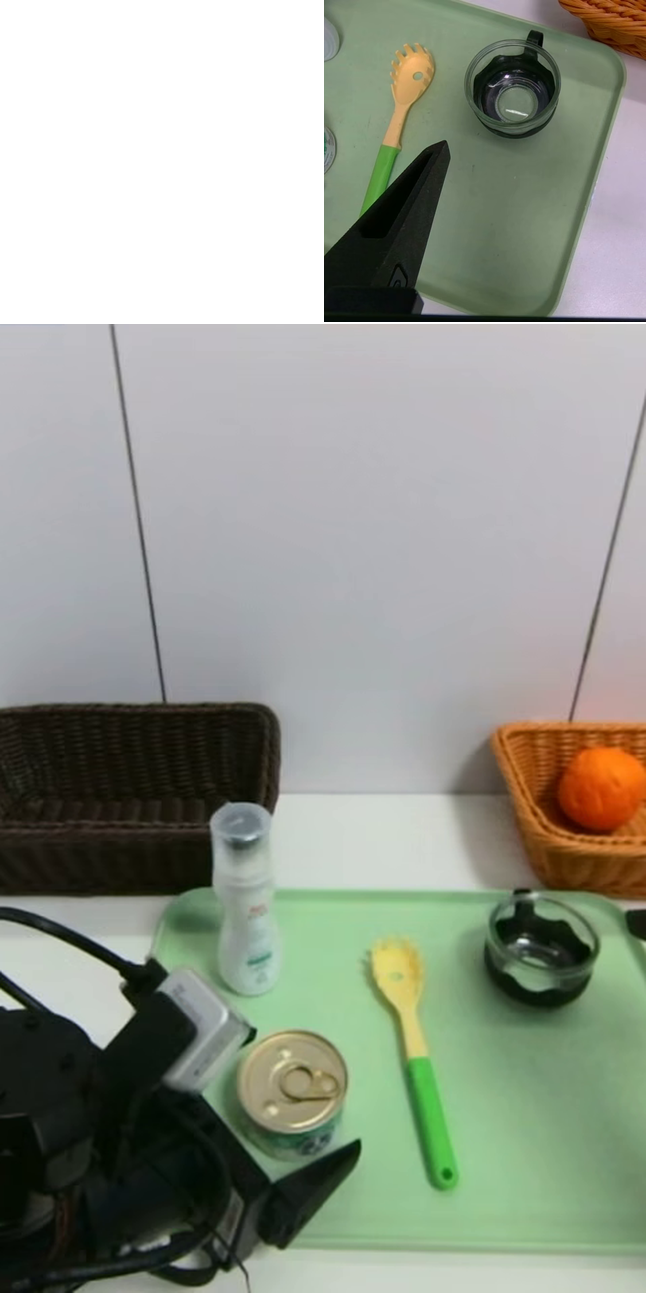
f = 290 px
1. If I drew a straight line from the spot at pixel (367, 107) to the spot at pixel (384, 169), how long would it be? (in inches)
2.8 in
2. How far from the spot at pixel (379, 50) is the spot at pixel (401, 131)? (in inches)
3.8 in
3. Depth reading at the spot at pixel (384, 169)? (in inches)
10.7 in
